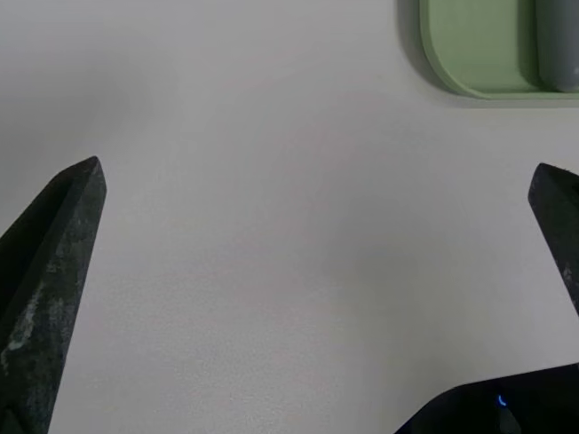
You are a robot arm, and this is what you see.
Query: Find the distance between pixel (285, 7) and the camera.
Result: about 24.9 cm
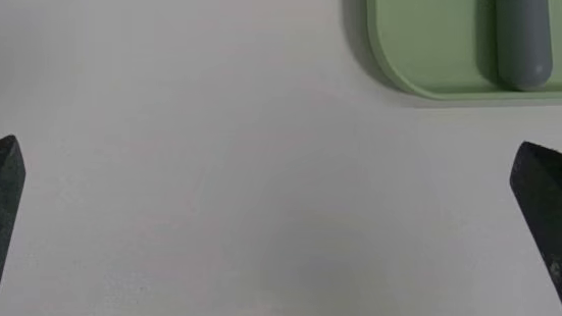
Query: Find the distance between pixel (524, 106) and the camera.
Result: about 32.9 cm
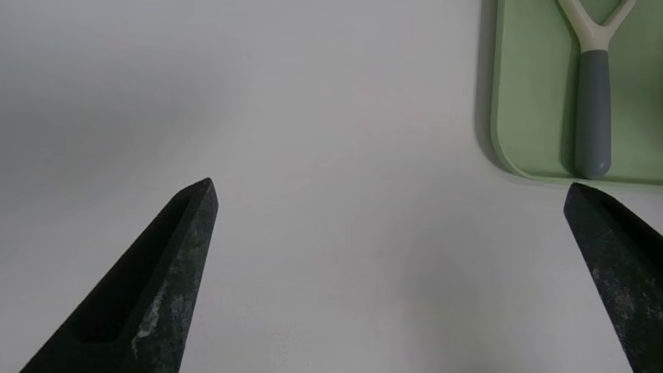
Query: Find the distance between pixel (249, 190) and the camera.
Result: about 26.6 cm
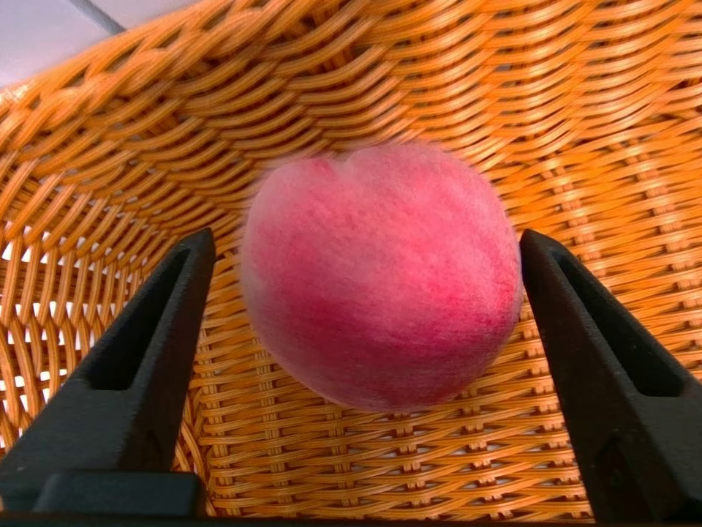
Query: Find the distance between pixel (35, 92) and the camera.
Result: about 11.2 cm
